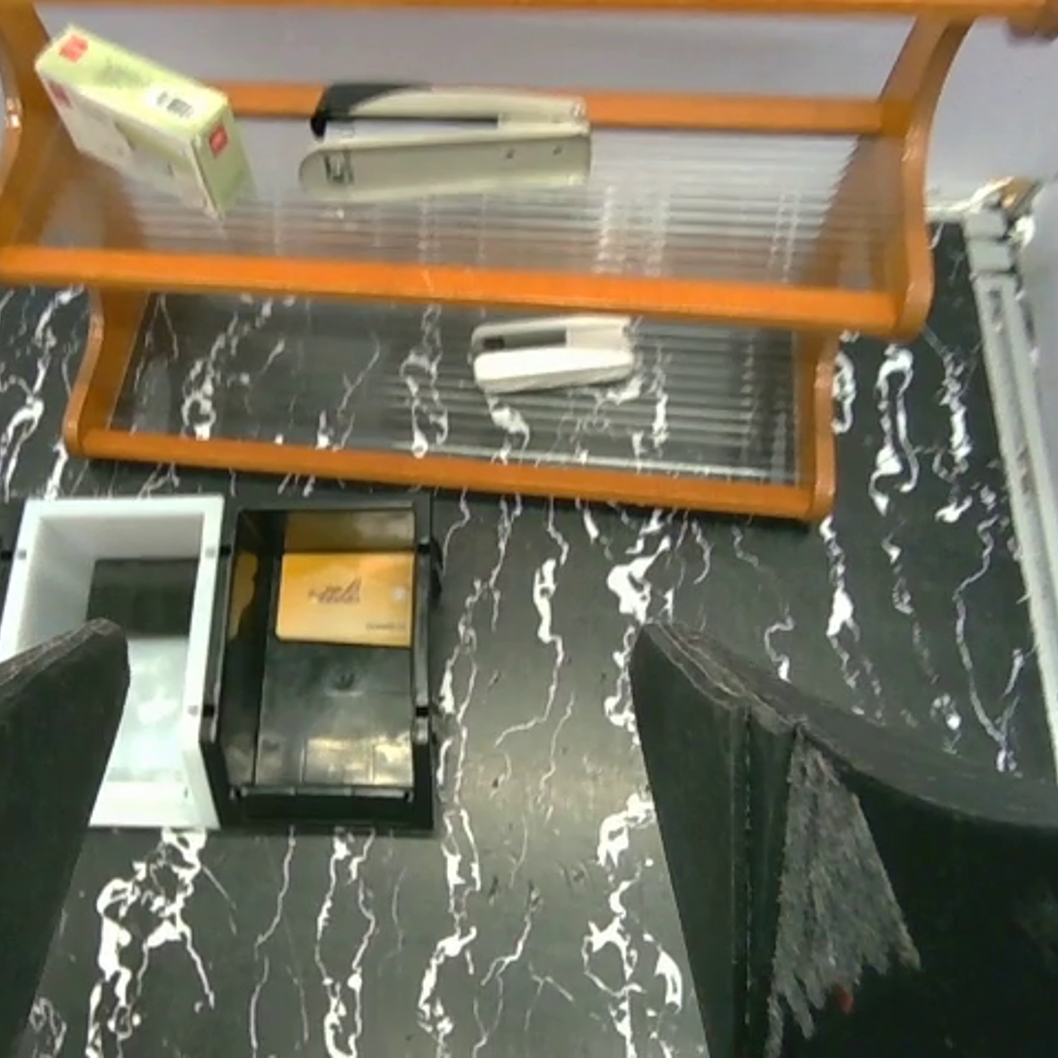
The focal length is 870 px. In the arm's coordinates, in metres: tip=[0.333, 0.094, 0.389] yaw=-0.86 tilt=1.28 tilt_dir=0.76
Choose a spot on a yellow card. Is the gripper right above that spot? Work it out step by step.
Yellow card: at (351, 596)
Going straight down, the gripper lands at: (482, 819)
Error right in the picture: about -0.077 m
Error up in the picture: about 0.133 m
Picture right, in the arm's axes = (cos(yaw), sin(yaw)) = (cos(-0.86), sin(-0.86)) = (0.652, -0.758)
Picture up, in the arm's axes = (-sin(yaw), cos(yaw)) = (0.758, 0.652)
Move = error right * picture right + error up * picture up = -0.077 * (0.652, -0.758) + 0.133 * (0.758, 0.652) = (0.051, 0.145) m
Goal = tip + move = (0.333, 0.094) + (0.051, 0.145) = (0.384, 0.239) m
Length of the move = sqrt(0.051^2 + 0.145^2) = 0.154 m
Lined up (within 0.02 m)? 0.154 >= 0.02, so no
